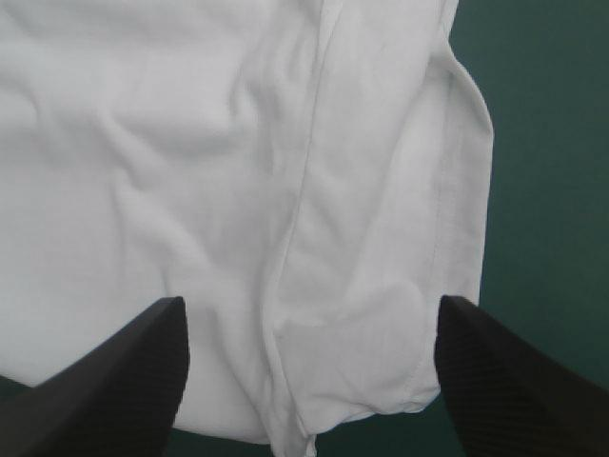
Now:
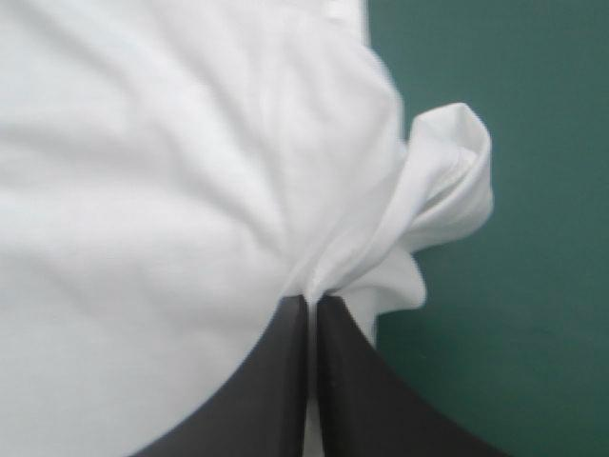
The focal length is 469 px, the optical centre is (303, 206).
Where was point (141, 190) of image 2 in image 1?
[230, 98]
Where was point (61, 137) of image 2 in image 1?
[163, 32]
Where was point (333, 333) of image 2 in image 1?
on the gripper
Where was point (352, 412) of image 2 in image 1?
on the gripper
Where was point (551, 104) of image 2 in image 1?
out of view
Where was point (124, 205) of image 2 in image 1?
[213, 109]
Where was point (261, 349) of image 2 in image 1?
on the gripper
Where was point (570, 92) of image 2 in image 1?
out of view
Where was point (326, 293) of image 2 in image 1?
moved
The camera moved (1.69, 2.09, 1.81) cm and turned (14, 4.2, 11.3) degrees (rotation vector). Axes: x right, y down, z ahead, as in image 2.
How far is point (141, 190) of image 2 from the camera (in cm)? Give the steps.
In image 1: (230, 98)
Lens distortion: small
With the camera's turn undone = (230, 98) rotated by (-14, -4.2, -11.3) degrees = (188, 233)
Parallax in x = 188 - 141 = 47 px
Pixels from centre = 188 - 303 = -115 px
Depth = (focal length · move right - pixels from centre · move ahead) / parallax = (469 · 1.69 - (-115) · 1.81) / 47 = (792.61 - (-208.15)) / 47 = 1000.76 / 47 = 21.3 cm
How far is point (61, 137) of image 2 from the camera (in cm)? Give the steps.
In image 1: (163, 32)
Lens distortion: small
With the camera's turn undone = (163, 32) rotated by (-14, -4.2, -11.3) degrees = (113, 183)
Parallax in x = 113 - 61 = 52 px
Pixels from centre = 113 - 303 = -190 px
Depth = (focal length · move right - pixels from centre · move ahead) / parallax = (469 · 1.69 - (-190) · 1.81) / 52 = (792.61 - (-343.9)) / 52 = 1136.51 / 52 = 21.9 cm
